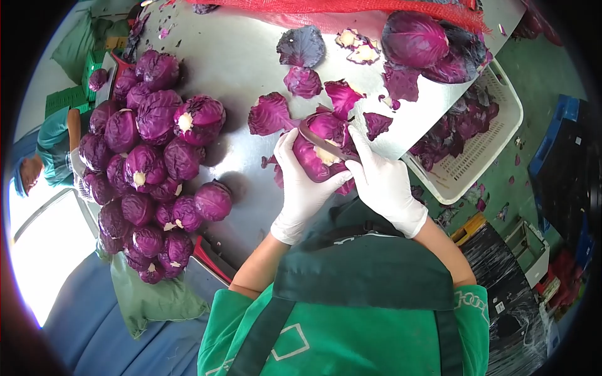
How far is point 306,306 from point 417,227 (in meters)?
0.191

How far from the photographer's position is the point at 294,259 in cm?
23.5

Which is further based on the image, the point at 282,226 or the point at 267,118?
the point at 267,118

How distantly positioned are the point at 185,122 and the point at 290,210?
259 millimetres

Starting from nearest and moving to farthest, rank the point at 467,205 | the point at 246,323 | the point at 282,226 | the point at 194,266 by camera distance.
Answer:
the point at 246,323
the point at 282,226
the point at 194,266
the point at 467,205

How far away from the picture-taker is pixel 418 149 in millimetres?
731

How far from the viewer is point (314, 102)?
0.348 metres

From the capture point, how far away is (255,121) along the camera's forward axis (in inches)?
14.78

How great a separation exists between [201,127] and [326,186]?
259 millimetres

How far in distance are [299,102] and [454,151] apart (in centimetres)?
72.2

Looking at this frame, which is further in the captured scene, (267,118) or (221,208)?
(221,208)

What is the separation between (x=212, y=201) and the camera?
0.401 m

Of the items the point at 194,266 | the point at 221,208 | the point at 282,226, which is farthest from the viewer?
the point at 194,266

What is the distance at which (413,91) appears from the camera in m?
0.285

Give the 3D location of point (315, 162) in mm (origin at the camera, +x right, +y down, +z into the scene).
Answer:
(14, -40, 278)

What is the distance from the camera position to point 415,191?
1.115 meters

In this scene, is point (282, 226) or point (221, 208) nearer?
point (282, 226)

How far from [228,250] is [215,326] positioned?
41.3 cm

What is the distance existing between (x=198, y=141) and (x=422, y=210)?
420mm

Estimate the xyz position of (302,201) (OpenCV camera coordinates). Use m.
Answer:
(-0.004, 0.017, 0.287)

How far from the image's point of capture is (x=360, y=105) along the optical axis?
33.3 centimetres

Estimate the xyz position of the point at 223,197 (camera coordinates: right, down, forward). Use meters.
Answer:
(-0.190, 0.018, 0.419)

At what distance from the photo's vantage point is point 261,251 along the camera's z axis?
0.314 metres
